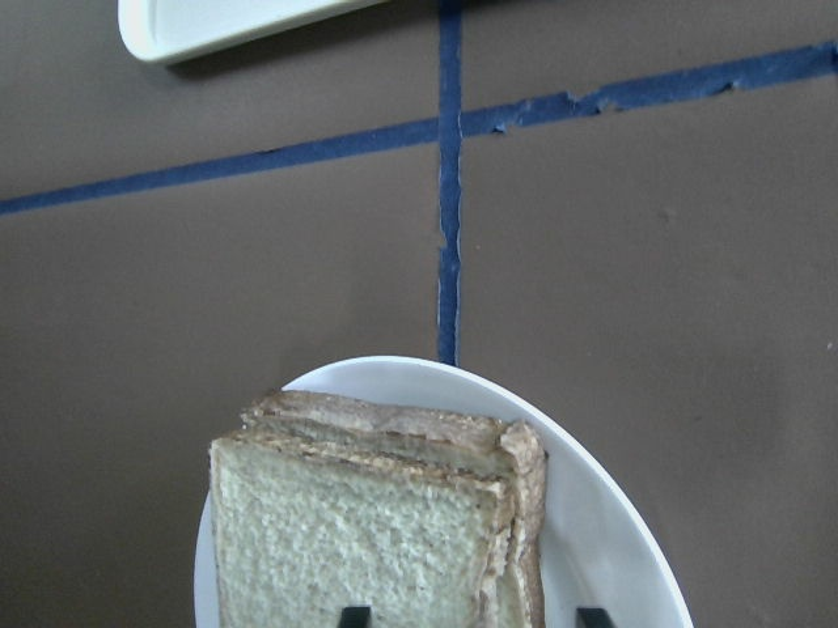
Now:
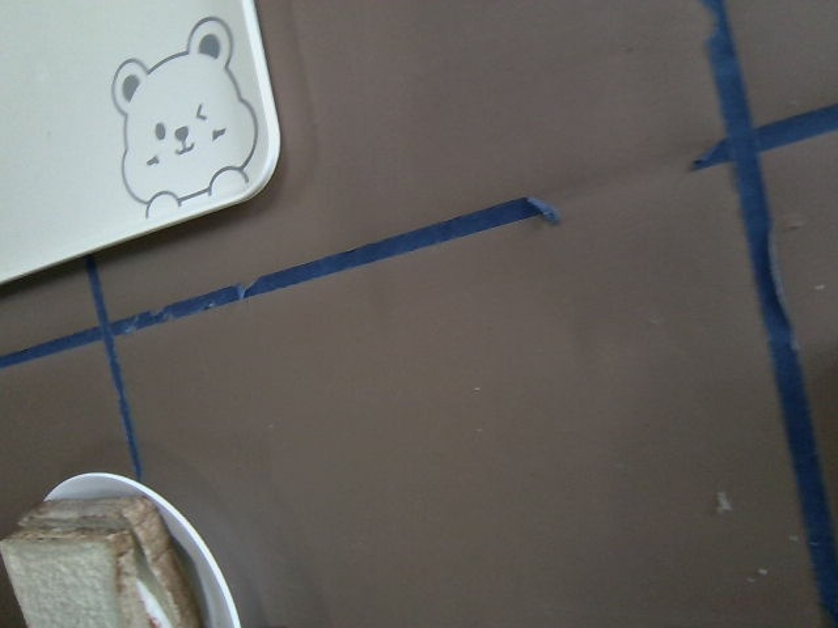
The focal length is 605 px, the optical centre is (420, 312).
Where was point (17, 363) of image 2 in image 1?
[251, 171]
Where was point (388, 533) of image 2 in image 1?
out of view
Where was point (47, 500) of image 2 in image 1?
[292, 390]
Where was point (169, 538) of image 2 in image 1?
[540, 515]
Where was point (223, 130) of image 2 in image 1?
out of view
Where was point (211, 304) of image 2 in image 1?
[736, 83]
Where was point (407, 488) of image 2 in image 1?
out of view
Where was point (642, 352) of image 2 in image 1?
out of view
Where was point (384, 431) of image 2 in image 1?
out of view
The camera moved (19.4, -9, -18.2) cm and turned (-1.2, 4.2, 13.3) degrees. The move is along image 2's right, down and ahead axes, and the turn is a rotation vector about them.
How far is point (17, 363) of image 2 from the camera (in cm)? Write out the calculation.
Same point in image 1: (251, 171)
Lens distortion: small
With the camera's turn undone = (251, 171) rotated by (1.2, -4.2, -13.3) degrees = (171, 203)
Parallax in y = 203 - 363 = -160 px
Pixels from centre = 203 - 312 = -109 px
Depth = (focal length × move down - pixels from centre × move ahead) / parallax = (605 × (-9) - (-109) × (-18.2)) / (-160) = (-5445 - 1983.8) / (-160) = -7428.8 / (-160) = 46.4 cm
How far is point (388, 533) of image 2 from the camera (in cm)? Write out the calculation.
Same point in image 1: out of view, so can't triangulate
Estimated depth ≈ 33.7 cm
